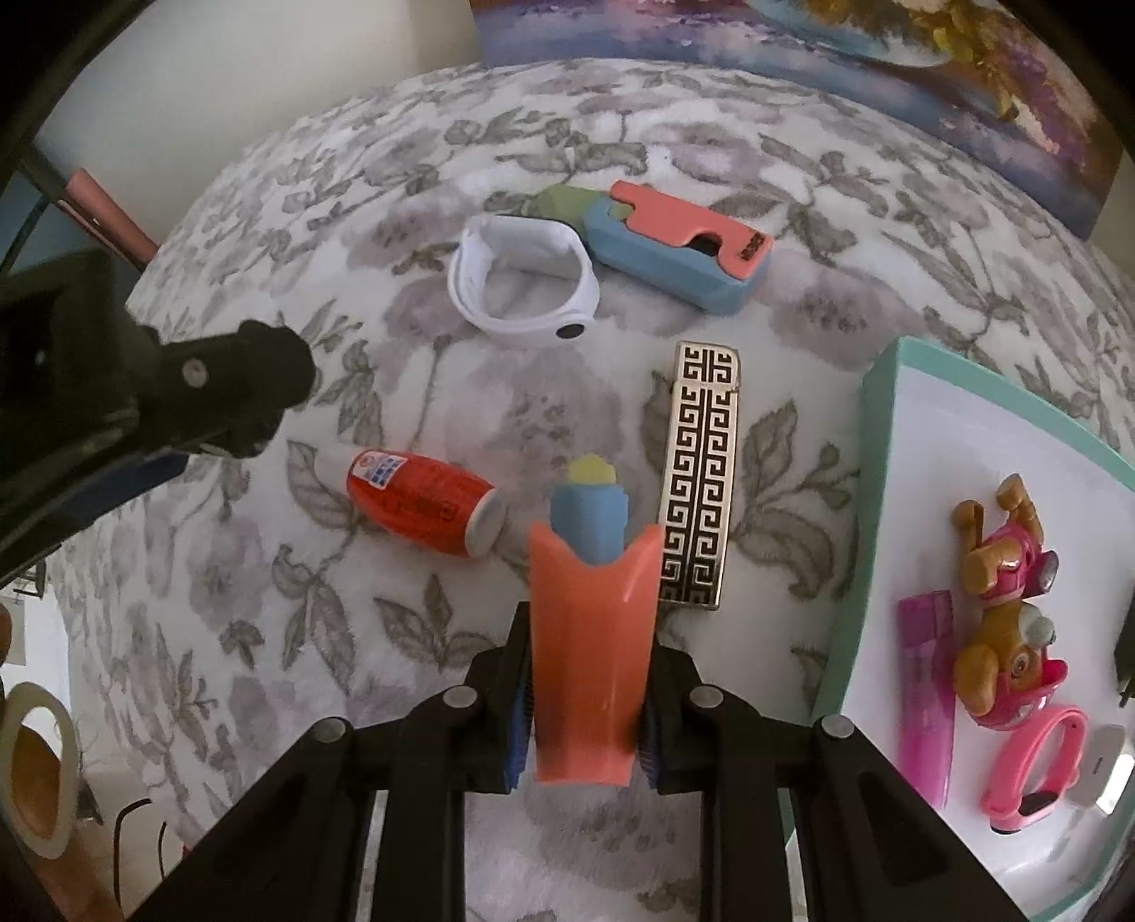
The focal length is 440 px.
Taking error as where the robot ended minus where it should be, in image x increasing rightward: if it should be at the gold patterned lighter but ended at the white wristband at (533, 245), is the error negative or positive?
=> Negative
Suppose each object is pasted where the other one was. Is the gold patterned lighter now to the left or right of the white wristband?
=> Left
